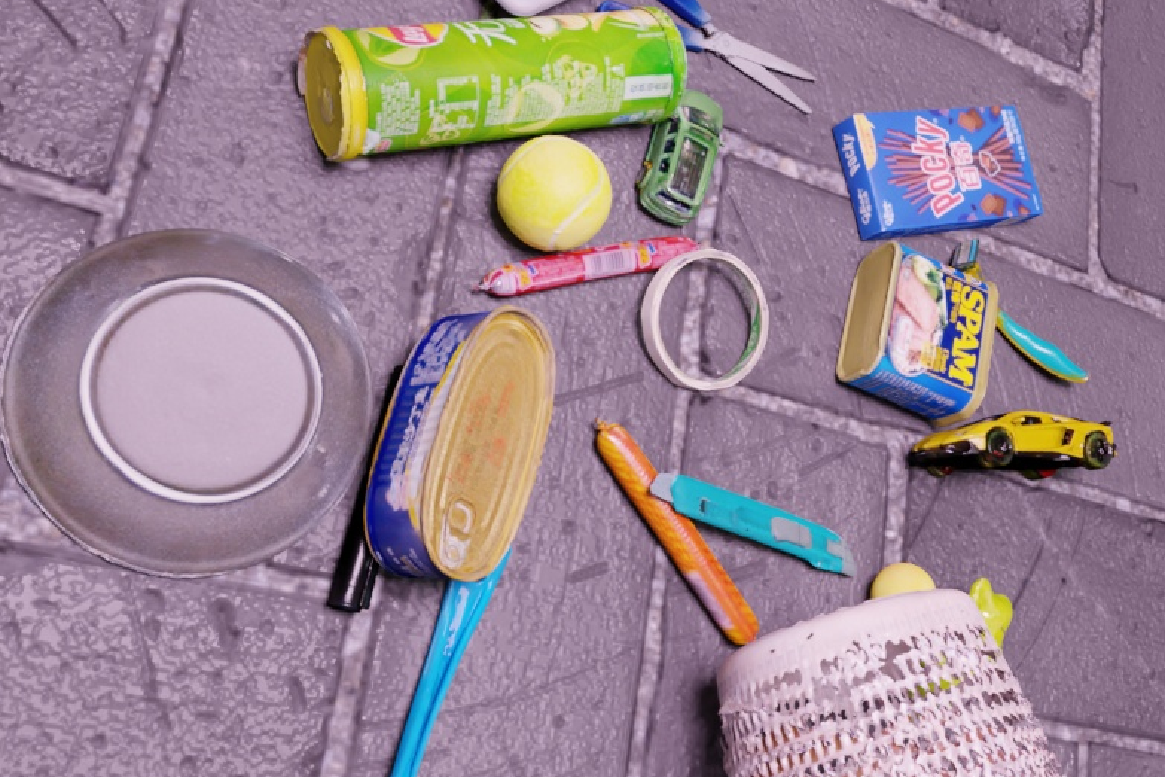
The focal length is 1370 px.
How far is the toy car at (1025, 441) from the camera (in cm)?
90.8
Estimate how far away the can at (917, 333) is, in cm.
90.0
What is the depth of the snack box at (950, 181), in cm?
96.8
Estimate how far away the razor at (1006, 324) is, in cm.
96.8
